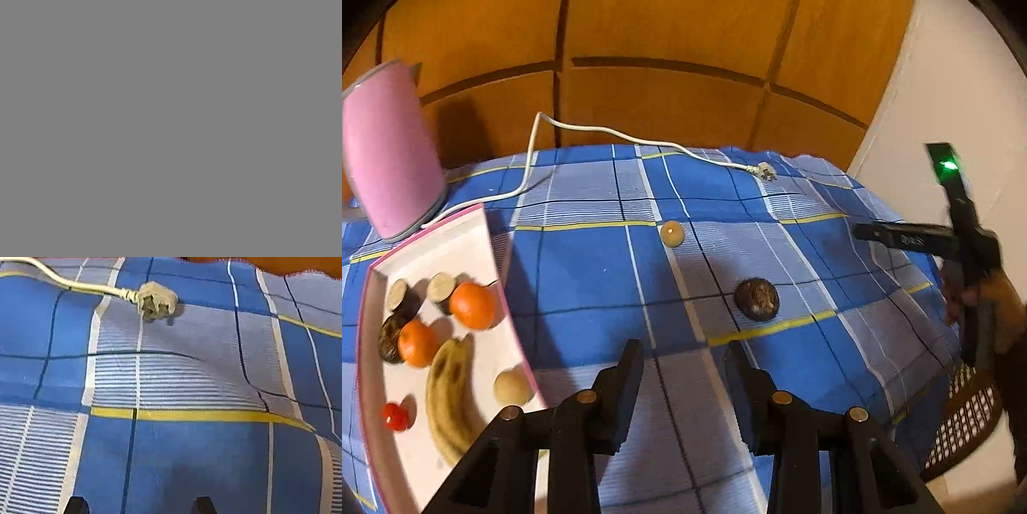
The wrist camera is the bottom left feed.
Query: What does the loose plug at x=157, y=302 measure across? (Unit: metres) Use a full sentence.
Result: Width-wise, the loose plug at x=157, y=302 comes in at 0.04 metres.
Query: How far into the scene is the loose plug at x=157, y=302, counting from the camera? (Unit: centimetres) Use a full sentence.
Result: From the viewpoint of this photo, the loose plug at x=157, y=302 is 28 centimetres away.
